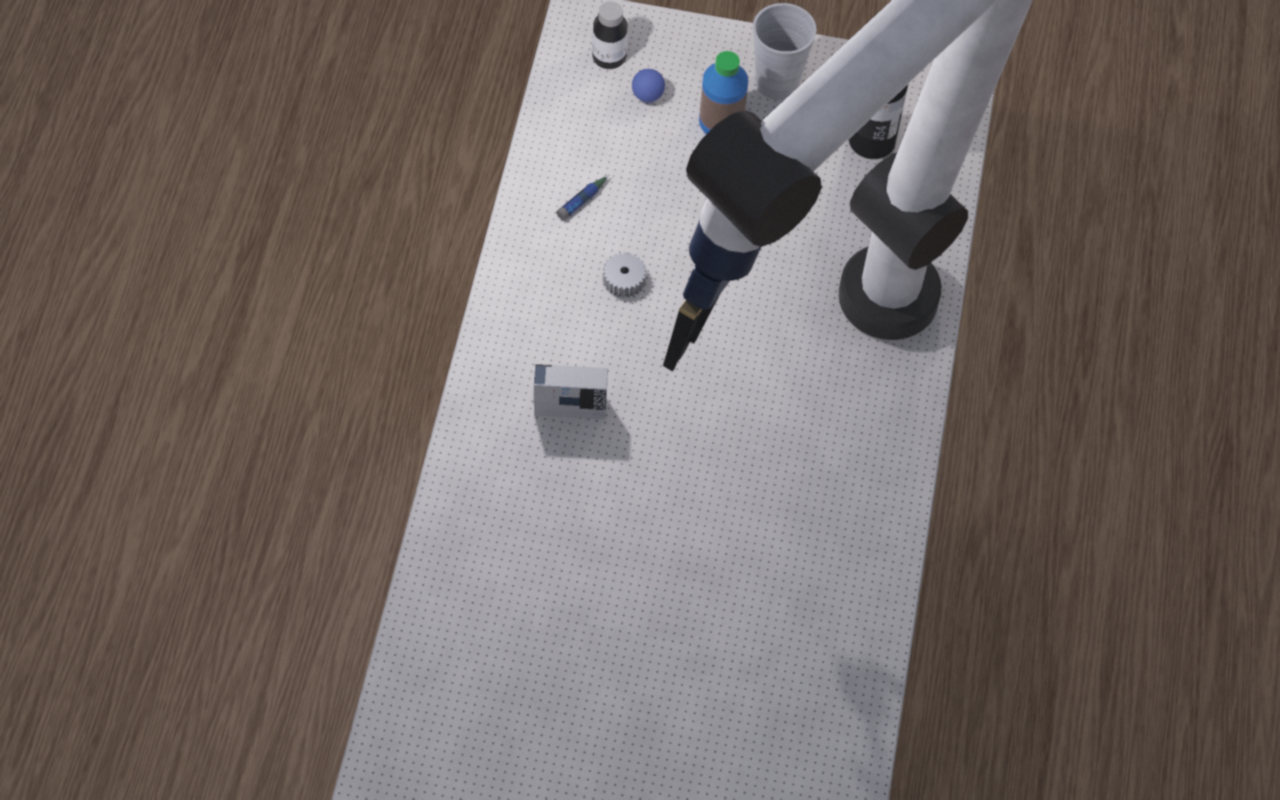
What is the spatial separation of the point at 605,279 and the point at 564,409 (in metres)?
0.188

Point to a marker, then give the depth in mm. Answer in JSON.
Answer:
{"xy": [580, 198], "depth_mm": 2906}

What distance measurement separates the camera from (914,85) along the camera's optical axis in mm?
3029

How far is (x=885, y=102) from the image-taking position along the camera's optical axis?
234.4 centimetres

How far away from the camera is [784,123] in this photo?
7.612 feet

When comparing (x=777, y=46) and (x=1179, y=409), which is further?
(x=1179, y=409)

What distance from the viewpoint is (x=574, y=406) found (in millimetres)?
2746

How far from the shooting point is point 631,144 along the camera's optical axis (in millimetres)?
2968

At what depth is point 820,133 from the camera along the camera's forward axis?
2.319m

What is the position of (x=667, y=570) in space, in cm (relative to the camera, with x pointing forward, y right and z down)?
(267.6, 3.1, 19.3)

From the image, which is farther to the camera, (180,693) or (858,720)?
(180,693)

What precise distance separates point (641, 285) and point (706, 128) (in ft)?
0.818

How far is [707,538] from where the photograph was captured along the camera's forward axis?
8.852 ft

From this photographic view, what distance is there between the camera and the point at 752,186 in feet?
7.542

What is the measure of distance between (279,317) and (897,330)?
112.3 cm

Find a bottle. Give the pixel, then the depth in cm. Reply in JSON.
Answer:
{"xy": [722, 90], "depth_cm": 289.8}

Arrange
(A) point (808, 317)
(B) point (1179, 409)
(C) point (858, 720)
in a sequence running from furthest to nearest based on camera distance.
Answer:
(B) point (1179, 409)
(A) point (808, 317)
(C) point (858, 720)

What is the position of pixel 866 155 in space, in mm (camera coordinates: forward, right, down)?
(2964, 283, -306)

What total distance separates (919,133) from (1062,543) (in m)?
1.020
